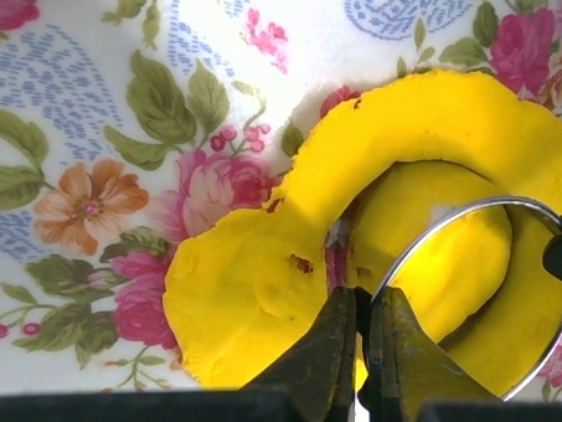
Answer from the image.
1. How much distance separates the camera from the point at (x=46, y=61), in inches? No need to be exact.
5 inches
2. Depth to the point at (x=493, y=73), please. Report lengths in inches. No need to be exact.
6 inches
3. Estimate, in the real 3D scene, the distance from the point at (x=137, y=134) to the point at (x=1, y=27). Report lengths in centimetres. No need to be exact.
3 centimetres
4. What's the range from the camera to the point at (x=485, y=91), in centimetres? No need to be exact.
14 centimetres
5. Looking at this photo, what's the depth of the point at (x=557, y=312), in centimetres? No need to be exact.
15 centimetres
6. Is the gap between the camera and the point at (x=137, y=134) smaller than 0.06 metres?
No
